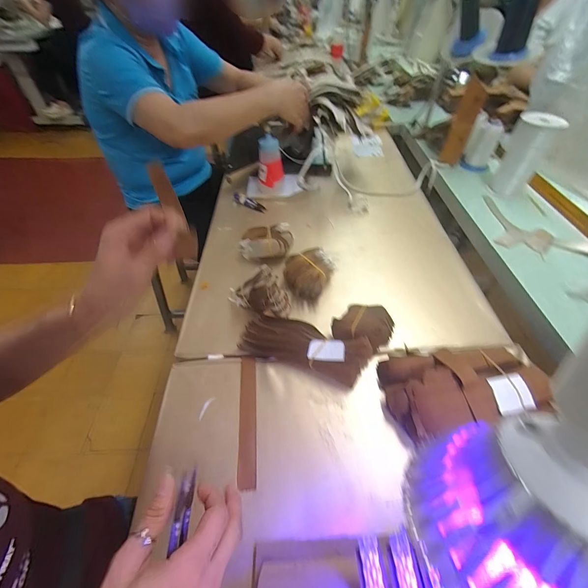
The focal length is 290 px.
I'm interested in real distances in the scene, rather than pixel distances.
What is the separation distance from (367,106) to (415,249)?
40.4cm

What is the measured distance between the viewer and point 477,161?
742 mm

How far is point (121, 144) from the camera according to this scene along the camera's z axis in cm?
71.5

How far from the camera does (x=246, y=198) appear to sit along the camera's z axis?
0.70 meters

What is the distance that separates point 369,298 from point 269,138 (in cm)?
42.0

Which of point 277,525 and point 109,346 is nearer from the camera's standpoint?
point 277,525

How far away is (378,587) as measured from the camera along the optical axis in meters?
0.20

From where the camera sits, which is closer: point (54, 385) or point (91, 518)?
point (91, 518)

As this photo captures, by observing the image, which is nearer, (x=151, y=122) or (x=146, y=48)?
(x=151, y=122)

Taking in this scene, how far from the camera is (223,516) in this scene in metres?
0.23

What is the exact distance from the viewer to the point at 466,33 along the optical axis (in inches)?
24.42

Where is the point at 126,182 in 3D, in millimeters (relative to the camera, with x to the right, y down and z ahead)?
(-490, -326, 852)

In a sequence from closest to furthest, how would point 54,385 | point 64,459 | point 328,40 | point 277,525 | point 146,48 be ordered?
point 277,525 < point 146,48 < point 64,459 < point 54,385 < point 328,40

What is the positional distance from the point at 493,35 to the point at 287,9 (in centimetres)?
151.7

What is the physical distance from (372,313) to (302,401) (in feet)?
0.53

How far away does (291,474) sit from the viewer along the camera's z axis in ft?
1.11

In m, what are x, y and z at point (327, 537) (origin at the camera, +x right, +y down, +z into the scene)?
(0.034, 0.249, 0.298)

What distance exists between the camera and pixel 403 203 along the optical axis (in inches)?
26.75

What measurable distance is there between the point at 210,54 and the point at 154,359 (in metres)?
1.08

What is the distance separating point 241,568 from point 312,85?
2.802 feet

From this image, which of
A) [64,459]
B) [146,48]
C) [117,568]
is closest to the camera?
[117,568]

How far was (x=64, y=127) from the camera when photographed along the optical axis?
2.10 meters

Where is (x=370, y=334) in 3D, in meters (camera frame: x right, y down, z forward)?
(0.108, 0.058, 0.413)
